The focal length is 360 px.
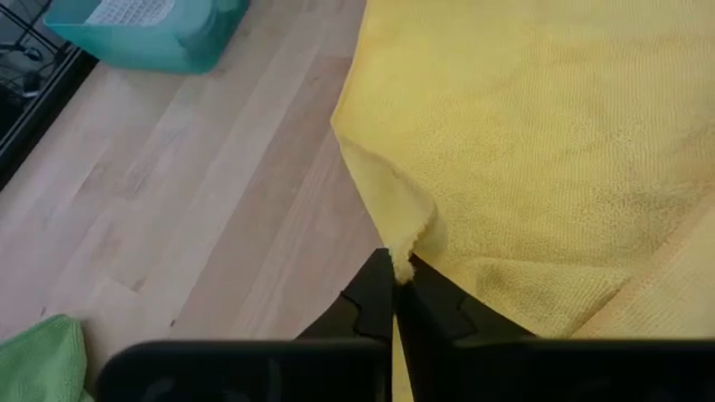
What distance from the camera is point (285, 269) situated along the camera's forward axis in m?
0.253

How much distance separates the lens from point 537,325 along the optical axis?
179 millimetres

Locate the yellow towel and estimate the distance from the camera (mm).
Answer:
(536, 145), 215 mm

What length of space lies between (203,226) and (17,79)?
2.782 metres

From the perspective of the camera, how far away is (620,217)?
188mm

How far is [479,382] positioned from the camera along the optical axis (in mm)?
48

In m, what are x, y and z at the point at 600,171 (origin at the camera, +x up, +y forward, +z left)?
(0.018, 0.199, -0.133)

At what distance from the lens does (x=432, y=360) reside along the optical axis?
67 millimetres

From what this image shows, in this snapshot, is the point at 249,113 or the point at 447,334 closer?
the point at 447,334

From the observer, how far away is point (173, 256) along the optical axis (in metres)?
0.287

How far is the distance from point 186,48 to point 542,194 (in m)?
0.339

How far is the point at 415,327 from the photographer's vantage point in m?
0.079

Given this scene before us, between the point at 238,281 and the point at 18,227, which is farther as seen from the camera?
the point at 18,227

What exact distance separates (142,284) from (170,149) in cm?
12.8

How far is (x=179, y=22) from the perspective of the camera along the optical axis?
0.332 metres

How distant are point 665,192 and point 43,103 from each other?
57.3 centimetres

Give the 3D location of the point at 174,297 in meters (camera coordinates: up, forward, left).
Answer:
(-0.071, 0.271, 0.140)

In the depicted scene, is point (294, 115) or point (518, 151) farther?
point (294, 115)
